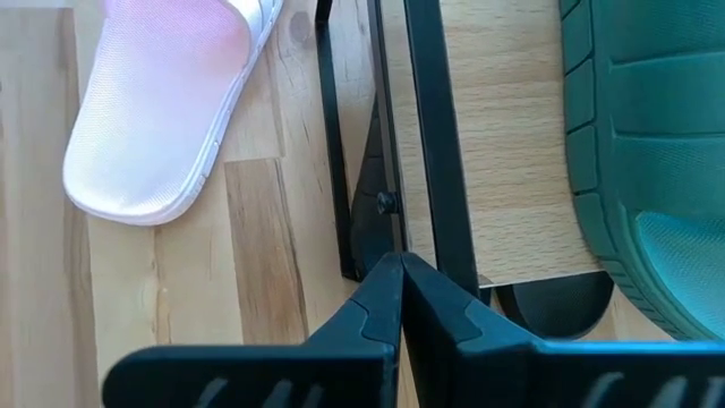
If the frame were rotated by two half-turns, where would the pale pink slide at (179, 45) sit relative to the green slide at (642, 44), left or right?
left
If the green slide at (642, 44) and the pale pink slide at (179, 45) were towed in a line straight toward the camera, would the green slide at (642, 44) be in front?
yes
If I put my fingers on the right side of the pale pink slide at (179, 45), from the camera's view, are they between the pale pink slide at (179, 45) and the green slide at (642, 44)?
yes
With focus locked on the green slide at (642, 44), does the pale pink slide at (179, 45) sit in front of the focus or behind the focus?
behind the focus
